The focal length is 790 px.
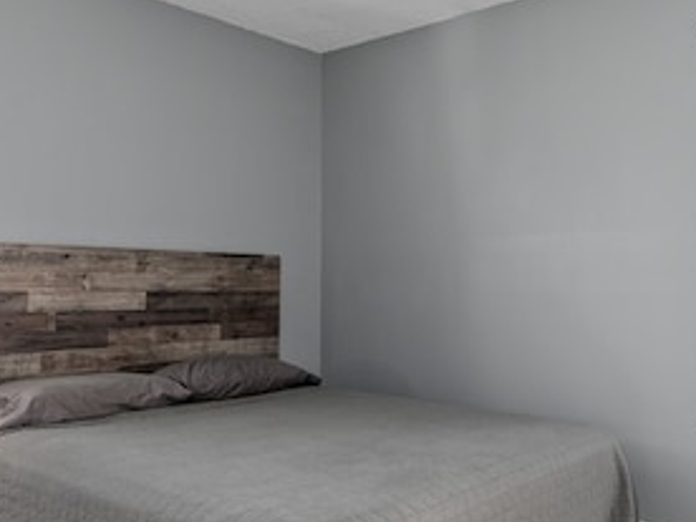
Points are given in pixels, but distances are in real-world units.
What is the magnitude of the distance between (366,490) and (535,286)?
5.76 ft

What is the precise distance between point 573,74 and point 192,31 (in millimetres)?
1880

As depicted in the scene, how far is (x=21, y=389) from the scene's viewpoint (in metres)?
3.09

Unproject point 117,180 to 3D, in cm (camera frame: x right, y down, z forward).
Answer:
(-101, -36, 377)

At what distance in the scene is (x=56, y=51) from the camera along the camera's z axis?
3.60 m

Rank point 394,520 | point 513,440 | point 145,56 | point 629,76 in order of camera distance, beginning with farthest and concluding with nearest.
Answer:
point 145,56 > point 629,76 > point 513,440 > point 394,520

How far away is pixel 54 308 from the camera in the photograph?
11.5 feet

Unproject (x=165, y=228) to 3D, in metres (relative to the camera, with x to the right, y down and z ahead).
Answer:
(-0.84, -0.15, 3.94)

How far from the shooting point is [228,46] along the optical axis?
13.8 feet

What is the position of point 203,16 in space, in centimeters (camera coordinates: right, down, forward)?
(-69, -121, 412)

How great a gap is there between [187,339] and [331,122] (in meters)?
1.49

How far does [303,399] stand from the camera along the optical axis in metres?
3.60

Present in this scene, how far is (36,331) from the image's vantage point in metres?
3.45

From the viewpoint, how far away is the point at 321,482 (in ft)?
7.11

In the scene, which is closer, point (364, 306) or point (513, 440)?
point (513, 440)

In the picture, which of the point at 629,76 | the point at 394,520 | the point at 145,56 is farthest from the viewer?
the point at 145,56

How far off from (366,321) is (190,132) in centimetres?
133

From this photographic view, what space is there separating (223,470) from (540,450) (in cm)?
101

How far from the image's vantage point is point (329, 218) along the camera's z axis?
459 cm

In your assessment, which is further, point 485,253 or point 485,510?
point 485,253

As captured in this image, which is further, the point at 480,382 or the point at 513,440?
the point at 480,382

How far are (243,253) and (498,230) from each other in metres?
1.35

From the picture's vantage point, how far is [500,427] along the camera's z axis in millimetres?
2846
